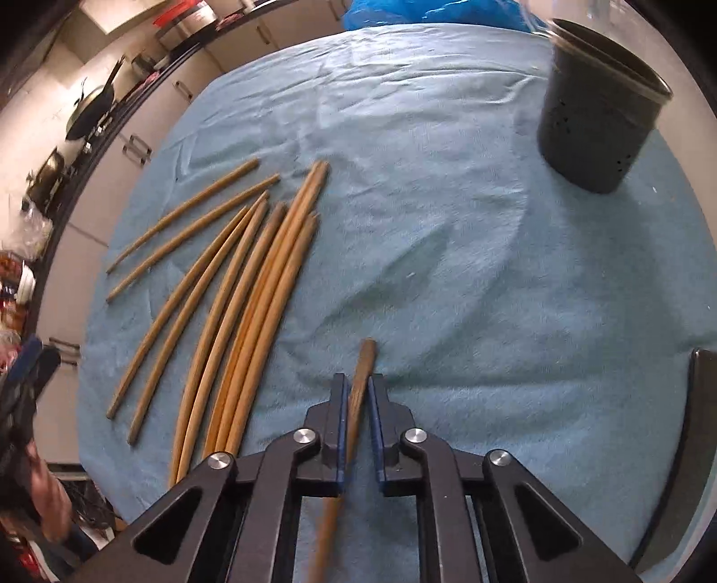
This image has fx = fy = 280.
Give me the range from the camera to the surface at 337,462. Answer in a sentence.
The surface at 337,462 has a depth from the camera of 7.0 cm.
Checking: how far is the surface at 577,309 from my camera right now? Answer in a sentence.
The camera is separated from the surface at 577,309 by 10.7 cm.
Give the depth of the surface at 364,202 relative to the camera. Answer in a sentence.
The depth of the surface at 364,202 is 15.7 cm.
The surface at 162,243 is it farther from camera than the surface at 481,377?
Yes
Estimate depth: the surface at 547,161. Answer in a sentence.
The range from the camera to the surface at 547,161 is 13.1 cm.
Give me the depth of the surface at 489,254. Answer in a sentence.
The photo places the surface at 489,254 at a depth of 12.8 cm.
